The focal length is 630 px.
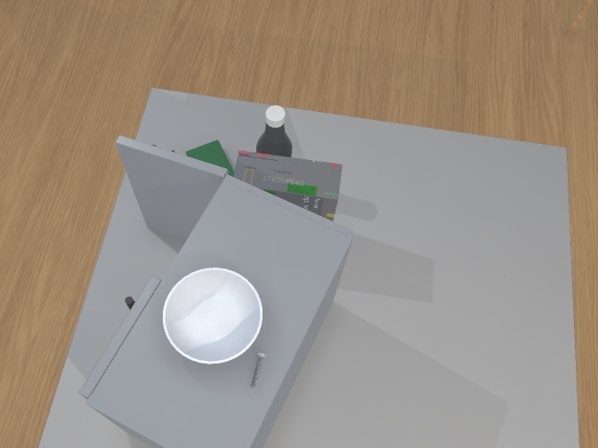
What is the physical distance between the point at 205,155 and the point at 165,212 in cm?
17.6

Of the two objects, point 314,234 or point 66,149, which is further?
point 66,149

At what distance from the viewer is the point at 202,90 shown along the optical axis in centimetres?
208.9

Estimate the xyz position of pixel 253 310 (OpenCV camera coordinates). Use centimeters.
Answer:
(-5.5, 10.5, 75.2)

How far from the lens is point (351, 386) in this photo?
101.7 centimetres

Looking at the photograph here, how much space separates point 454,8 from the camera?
90.71 inches

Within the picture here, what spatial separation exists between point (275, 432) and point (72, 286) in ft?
3.301

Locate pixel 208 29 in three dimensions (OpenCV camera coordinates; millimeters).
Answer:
(-321, -691, 2206)

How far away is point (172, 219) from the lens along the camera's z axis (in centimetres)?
104.4

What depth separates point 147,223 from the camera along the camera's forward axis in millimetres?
1100

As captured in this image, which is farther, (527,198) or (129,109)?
(129,109)

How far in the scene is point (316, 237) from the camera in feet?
2.687

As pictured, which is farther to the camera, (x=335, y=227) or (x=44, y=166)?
(x=44, y=166)

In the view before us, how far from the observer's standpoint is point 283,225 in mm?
824

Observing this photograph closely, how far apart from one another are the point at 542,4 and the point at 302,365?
74.21 inches

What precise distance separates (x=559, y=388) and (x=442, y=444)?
0.708ft

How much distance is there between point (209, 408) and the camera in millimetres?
716
